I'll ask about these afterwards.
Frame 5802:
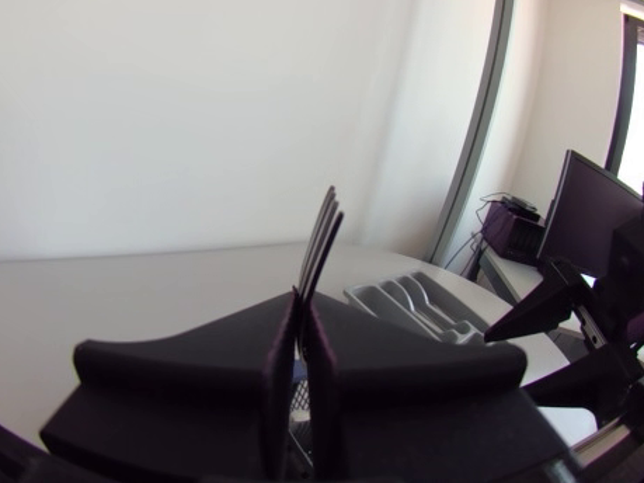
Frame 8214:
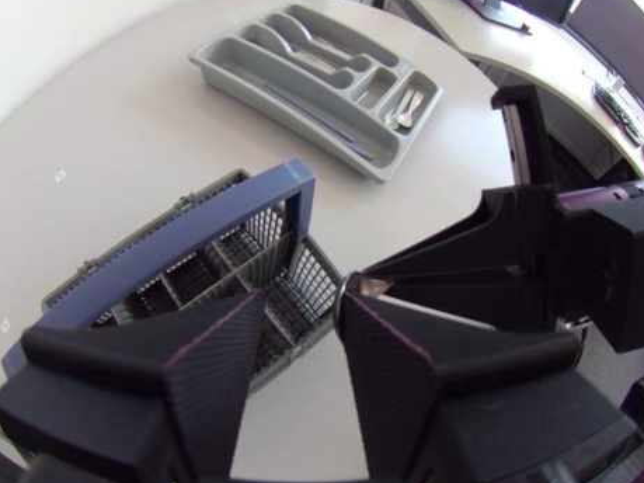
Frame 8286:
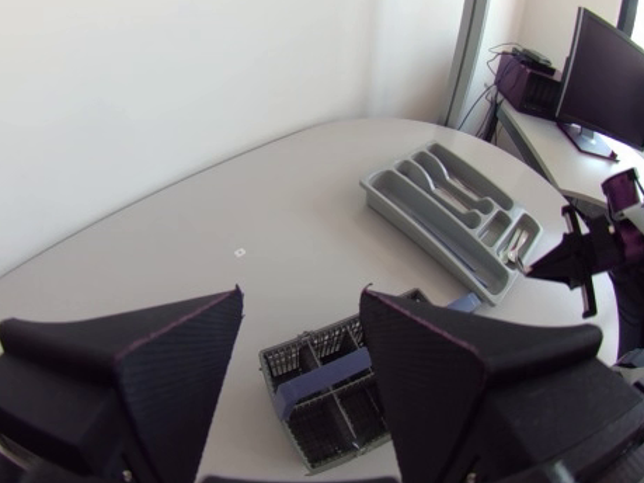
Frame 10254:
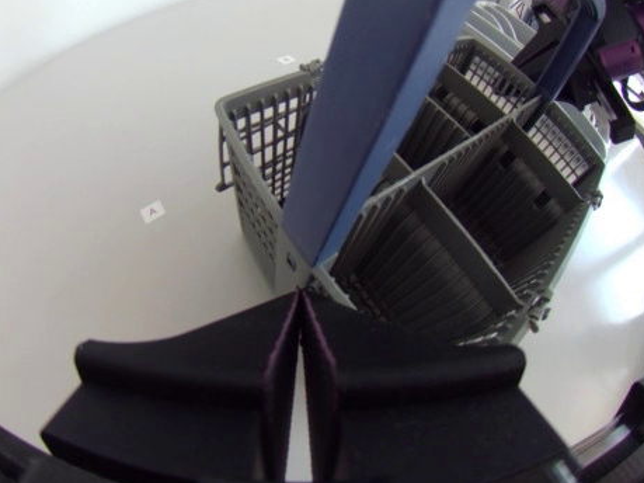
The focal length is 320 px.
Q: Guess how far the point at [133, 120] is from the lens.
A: 25.8 centimeters
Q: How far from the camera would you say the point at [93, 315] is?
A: 18.0 centimeters
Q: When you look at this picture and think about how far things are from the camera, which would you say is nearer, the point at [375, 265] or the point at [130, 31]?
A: The point at [375, 265]
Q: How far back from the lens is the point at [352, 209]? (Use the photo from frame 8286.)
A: 65.4 centimeters
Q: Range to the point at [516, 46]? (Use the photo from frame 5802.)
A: 132.8 centimeters
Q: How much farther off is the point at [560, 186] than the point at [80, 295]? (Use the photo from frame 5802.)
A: 50.0 centimeters
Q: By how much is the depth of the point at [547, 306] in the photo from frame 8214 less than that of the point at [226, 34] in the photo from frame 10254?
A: 22.3 centimeters
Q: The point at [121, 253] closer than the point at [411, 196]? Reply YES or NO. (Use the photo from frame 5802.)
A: YES
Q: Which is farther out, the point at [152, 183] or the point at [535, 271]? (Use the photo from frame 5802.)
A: The point at [535, 271]
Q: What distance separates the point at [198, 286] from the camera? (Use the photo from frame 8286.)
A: 51.4 centimeters
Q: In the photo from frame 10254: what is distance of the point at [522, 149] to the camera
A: 19.2 centimeters
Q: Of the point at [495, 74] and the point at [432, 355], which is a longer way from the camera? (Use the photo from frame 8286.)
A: The point at [495, 74]
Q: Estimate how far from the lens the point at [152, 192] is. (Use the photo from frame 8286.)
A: 66.3 centimeters
